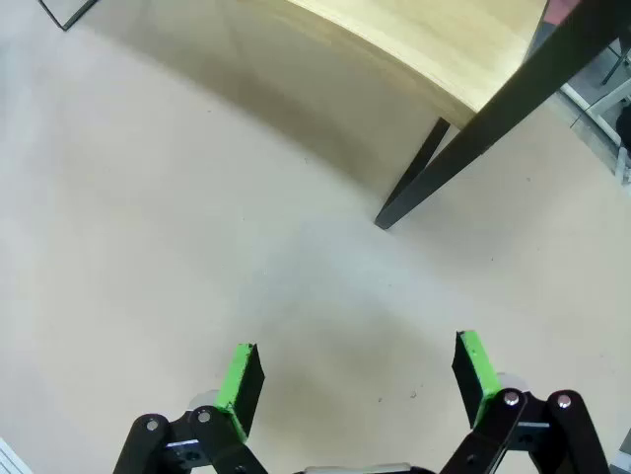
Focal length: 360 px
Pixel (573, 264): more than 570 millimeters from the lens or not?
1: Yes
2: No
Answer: 2
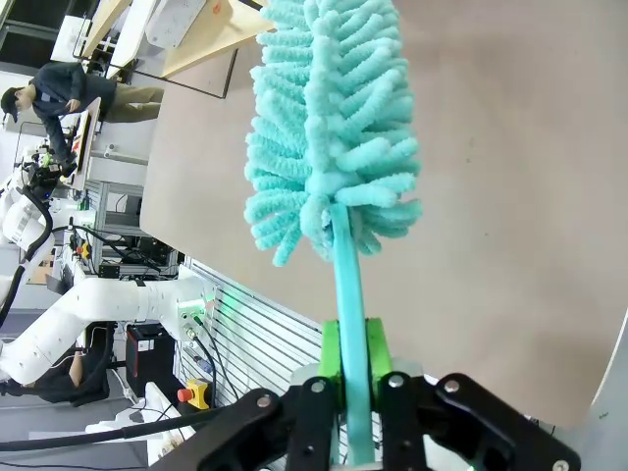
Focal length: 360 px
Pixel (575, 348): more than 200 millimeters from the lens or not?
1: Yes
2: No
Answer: 1
